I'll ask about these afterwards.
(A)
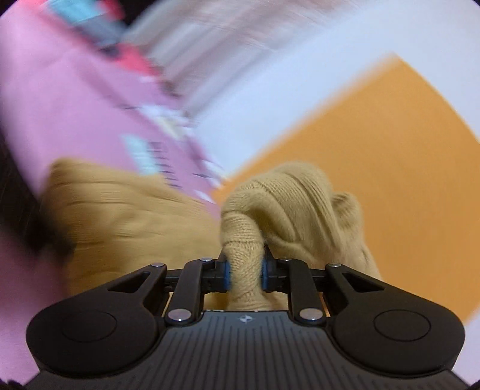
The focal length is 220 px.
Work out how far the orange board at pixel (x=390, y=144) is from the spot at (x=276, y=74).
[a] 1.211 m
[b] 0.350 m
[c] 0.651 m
b
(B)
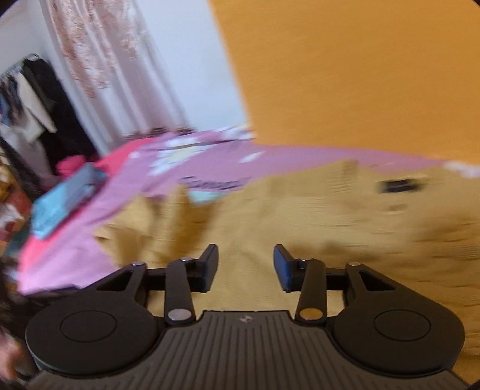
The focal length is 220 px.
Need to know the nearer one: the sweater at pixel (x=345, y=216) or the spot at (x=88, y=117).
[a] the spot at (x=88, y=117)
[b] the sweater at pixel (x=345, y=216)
b
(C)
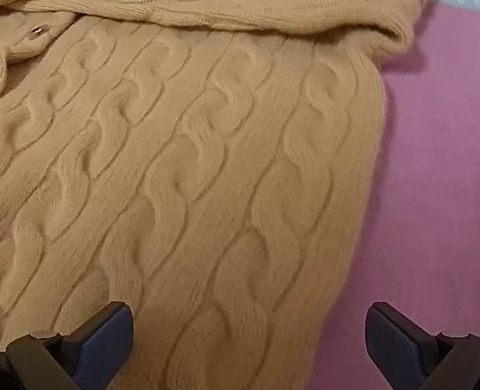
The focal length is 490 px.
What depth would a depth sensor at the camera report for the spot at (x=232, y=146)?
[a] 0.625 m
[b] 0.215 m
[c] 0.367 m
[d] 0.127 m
b
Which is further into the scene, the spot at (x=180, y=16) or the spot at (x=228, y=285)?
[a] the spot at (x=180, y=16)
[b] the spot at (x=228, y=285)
a
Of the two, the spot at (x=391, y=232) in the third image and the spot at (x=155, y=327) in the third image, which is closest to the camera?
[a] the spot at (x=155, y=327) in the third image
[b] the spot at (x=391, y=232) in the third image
a
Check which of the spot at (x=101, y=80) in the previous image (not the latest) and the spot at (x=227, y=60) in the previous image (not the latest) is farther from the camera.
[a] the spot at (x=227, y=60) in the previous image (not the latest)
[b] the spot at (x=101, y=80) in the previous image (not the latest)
b
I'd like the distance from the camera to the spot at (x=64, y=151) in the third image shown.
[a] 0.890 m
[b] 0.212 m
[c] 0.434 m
b
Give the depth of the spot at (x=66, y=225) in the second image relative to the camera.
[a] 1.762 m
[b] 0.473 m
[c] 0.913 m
b
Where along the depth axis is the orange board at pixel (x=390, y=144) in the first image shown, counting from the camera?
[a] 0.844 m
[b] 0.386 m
b
